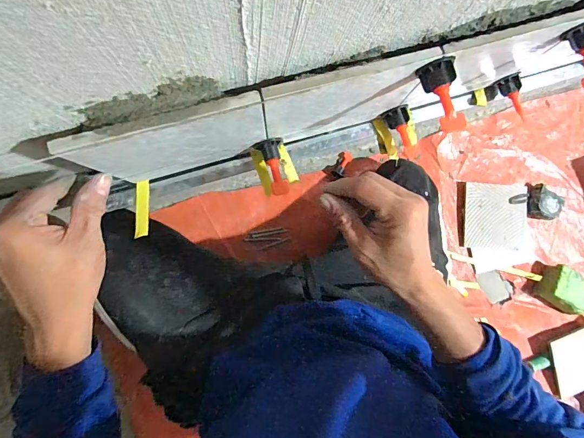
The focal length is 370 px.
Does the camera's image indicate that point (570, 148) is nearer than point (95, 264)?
No

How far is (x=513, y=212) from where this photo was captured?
809 millimetres

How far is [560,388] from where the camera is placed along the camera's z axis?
82.8 cm

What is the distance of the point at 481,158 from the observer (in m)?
0.821

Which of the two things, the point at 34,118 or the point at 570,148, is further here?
the point at 570,148

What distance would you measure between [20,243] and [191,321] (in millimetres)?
296

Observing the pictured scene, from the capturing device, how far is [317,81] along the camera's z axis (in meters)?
0.271

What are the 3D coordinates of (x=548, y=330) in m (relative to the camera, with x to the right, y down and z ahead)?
(0.600, 0.257, 0.819)

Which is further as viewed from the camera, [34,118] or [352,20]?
[34,118]

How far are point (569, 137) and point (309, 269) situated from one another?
75.7 centimetres

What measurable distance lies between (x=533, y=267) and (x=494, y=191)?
0.213 meters

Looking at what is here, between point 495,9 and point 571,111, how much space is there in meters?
0.783

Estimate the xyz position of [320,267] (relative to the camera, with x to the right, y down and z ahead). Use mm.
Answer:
(50, 77, 605)

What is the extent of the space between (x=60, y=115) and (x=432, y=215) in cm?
60.0

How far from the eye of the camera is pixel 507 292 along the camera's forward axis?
818 mm

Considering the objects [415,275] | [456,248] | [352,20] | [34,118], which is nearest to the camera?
[352,20]

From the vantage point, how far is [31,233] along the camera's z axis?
0.288 meters

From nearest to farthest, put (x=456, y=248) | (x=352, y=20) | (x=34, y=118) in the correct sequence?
(x=352, y=20) < (x=34, y=118) < (x=456, y=248)

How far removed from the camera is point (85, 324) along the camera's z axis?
0.317 m

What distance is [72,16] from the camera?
16.2 cm

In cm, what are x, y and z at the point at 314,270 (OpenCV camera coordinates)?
(4.0, 8.1, 59.7)

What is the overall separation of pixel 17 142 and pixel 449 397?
1.362ft

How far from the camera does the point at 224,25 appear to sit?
7.82 inches
